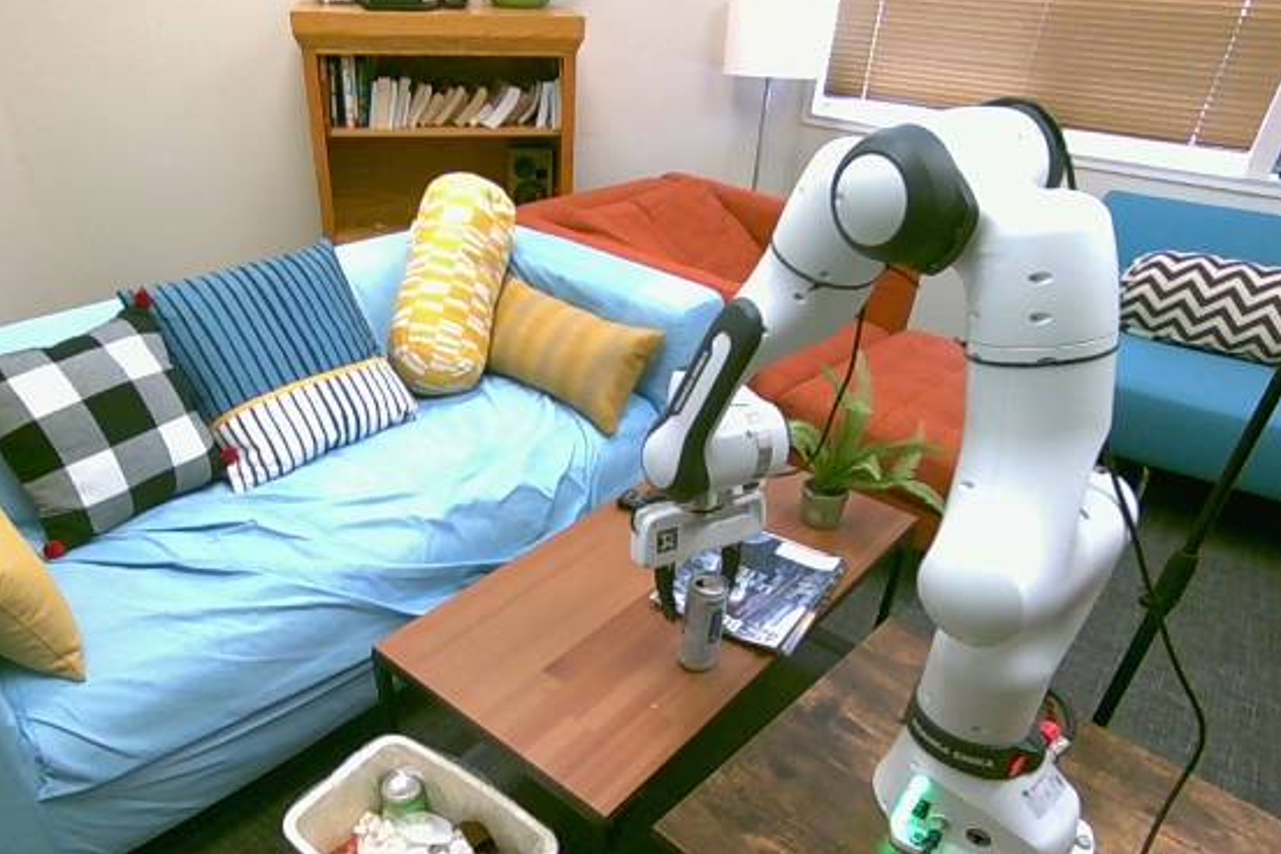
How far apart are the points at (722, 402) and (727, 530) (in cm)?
30.8
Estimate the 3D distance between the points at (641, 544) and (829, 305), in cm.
40.5
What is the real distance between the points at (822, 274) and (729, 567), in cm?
49.6
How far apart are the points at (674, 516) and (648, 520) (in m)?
0.035
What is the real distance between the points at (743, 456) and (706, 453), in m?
0.056
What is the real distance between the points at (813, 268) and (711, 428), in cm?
19.5
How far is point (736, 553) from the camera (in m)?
1.257
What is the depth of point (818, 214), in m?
0.826
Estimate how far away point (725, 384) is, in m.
0.934
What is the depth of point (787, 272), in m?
0.872
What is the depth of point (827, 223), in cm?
82.4
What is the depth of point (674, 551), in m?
1.193
